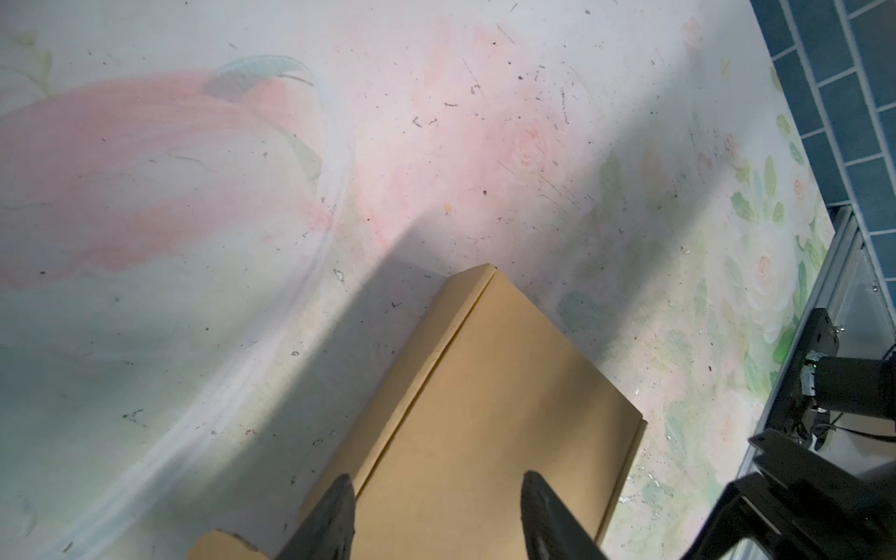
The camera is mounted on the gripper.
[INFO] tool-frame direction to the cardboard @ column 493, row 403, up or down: down
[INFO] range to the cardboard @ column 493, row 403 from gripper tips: 71 mm
